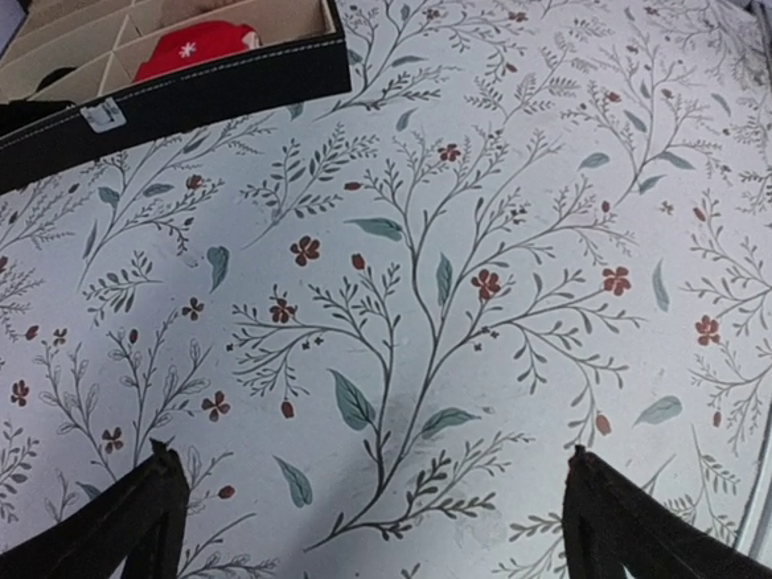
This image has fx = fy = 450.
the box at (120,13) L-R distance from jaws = Left: 0.212m.
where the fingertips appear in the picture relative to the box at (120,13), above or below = Below.
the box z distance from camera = 0.302m.
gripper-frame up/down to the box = Up: 0.141m.
